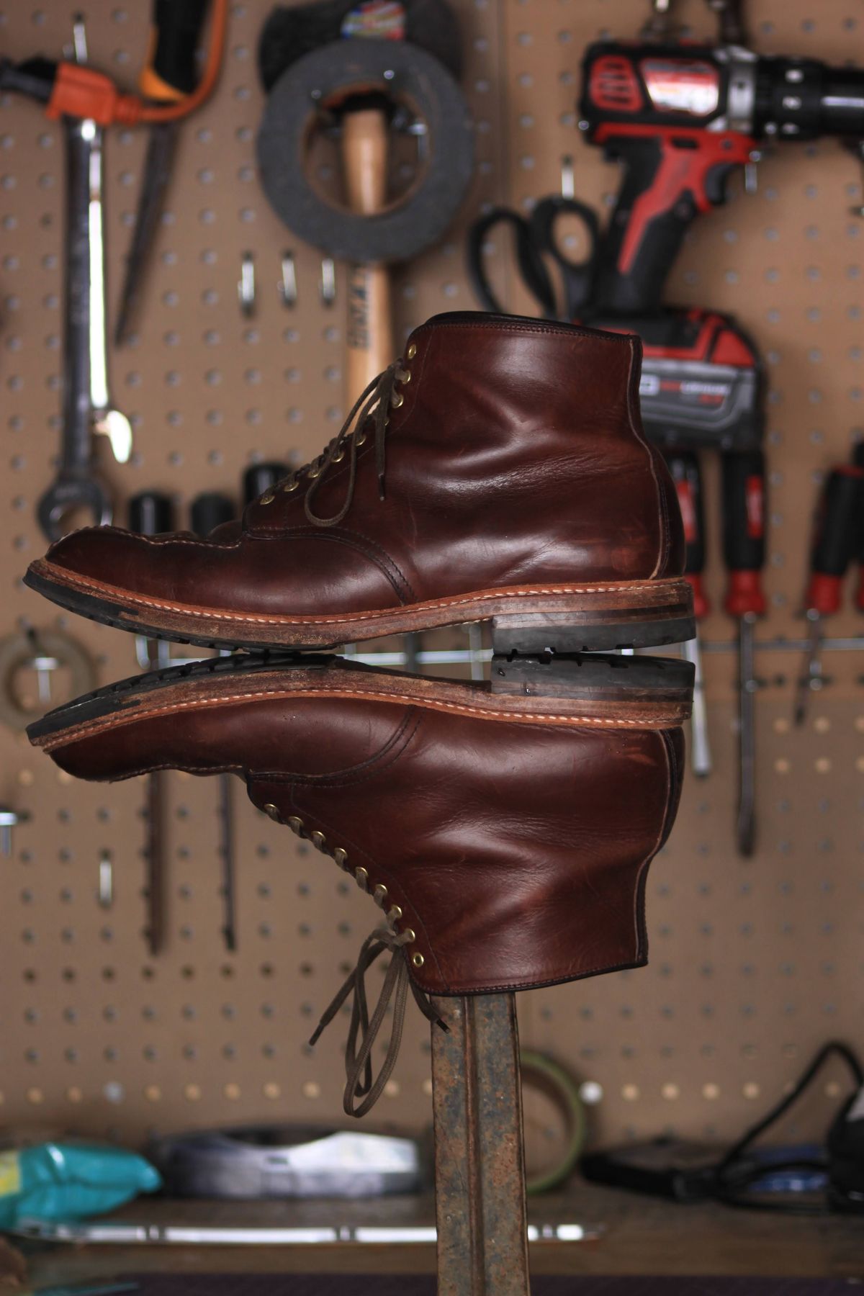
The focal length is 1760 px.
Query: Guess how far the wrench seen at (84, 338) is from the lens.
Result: approx. 1.110 m
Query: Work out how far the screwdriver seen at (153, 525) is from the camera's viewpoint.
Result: approx. 1.066 m
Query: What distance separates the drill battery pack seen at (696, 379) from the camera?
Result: approx. 1.027 m
